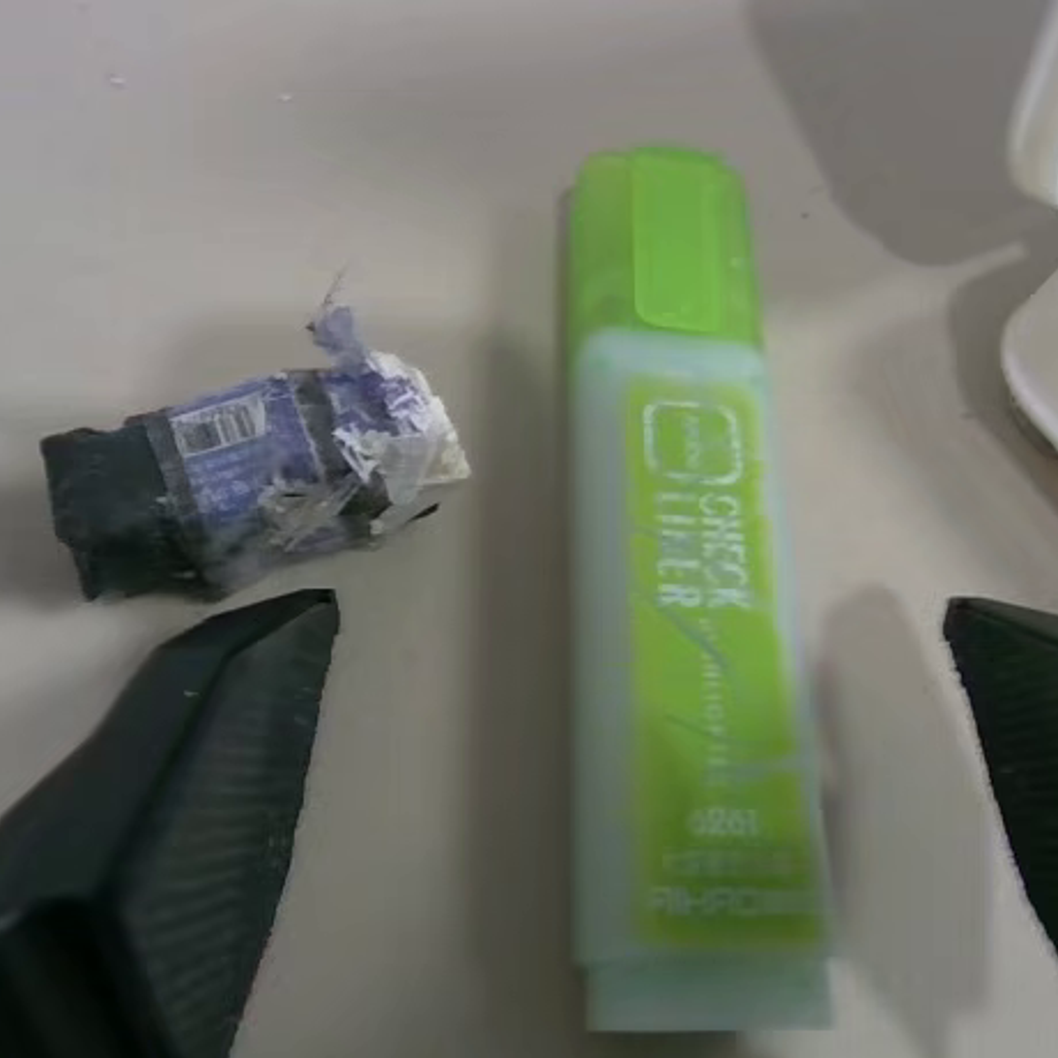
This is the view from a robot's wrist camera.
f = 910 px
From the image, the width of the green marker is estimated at 2.2 cm.
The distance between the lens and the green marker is 8.4 cm.
